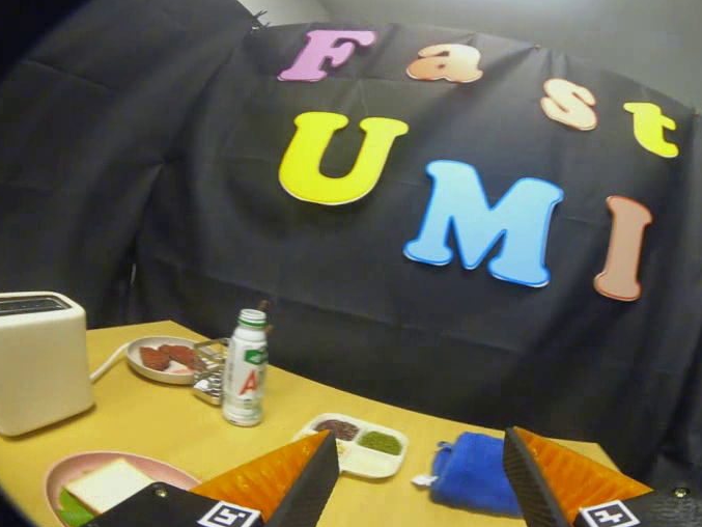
The depth of the white bottle at column 244, row 366 is 45.3 cm.
Between the surface at column 221, row 193 and the blue cloth at column 475, row 474, the one lying at greater depth is the surface at column 221, row 193.
Relative to the camera, the white two-part dish at column 365, row 445 sits at a depth of 42.9 cm.
The surface at column 530, row 67 appears at a camera distance of 71.2 cm.
